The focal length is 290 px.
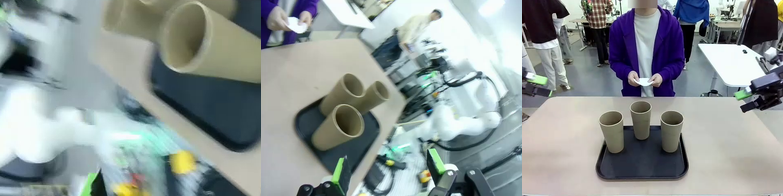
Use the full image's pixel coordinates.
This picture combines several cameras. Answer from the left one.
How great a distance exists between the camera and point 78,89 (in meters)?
3.54

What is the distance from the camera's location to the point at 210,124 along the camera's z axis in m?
0.49

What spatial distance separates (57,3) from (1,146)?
353.0cm

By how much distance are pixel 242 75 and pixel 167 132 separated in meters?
0.48

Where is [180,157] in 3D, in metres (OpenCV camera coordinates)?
(0.130, 0.157, 0.744)

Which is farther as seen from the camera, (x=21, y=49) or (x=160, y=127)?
(x=21, y=49)

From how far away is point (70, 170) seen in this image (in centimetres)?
369.3

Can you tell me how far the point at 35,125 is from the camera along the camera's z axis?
0.77 meters

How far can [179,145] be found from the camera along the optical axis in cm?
77.6

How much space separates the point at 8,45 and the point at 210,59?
701 mm

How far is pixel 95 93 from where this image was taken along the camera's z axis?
3.10m

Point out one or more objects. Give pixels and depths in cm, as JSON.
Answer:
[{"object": "cups", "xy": [217, 47], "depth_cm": 30.7}, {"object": "tray", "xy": [240, 106], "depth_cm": 43.7}]

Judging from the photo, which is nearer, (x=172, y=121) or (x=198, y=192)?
(x=172, y=121)

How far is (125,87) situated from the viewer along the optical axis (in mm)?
771

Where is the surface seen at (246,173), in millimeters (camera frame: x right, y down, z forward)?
(178, 119, 416)

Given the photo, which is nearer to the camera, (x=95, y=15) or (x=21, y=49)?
(x=95, y=15)

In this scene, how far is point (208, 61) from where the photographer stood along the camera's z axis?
31.6 centimetres

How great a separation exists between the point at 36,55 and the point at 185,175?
3728 millimetres
